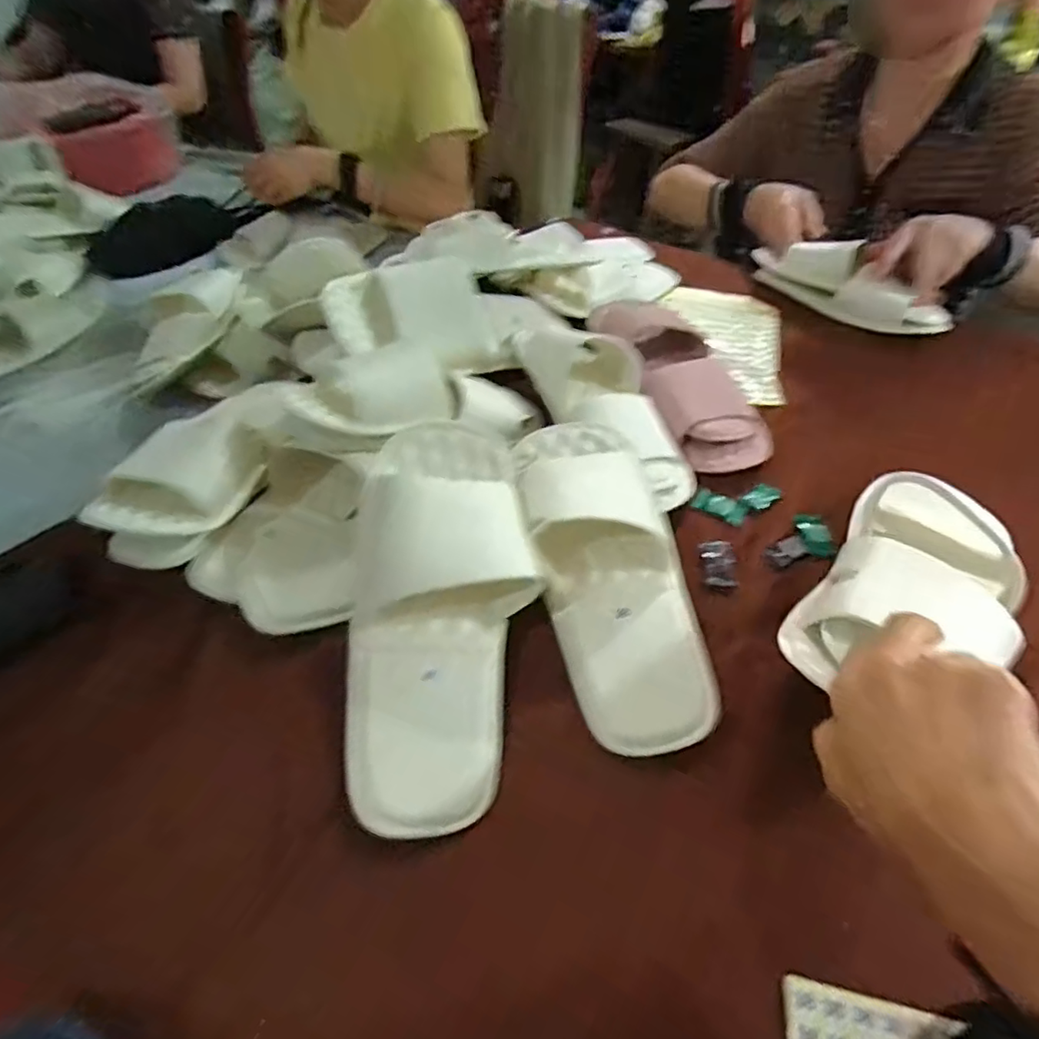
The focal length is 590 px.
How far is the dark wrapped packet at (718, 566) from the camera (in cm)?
47.0
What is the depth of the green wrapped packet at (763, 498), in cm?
52.3
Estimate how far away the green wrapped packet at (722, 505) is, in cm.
51.5
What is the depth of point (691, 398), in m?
0.57
